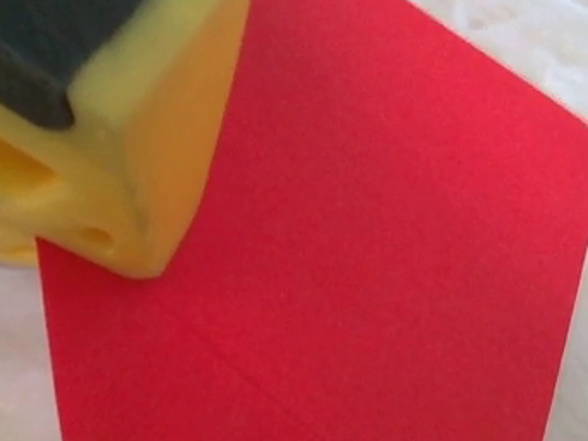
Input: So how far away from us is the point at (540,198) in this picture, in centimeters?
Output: 14.9 centimeters
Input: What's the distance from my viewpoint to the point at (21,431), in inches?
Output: 3.9 inches
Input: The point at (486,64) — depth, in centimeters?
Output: 16.6 centimeters
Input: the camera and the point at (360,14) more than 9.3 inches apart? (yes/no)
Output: no
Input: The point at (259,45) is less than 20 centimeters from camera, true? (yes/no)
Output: yes
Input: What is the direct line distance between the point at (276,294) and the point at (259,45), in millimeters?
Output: 55 millimeters
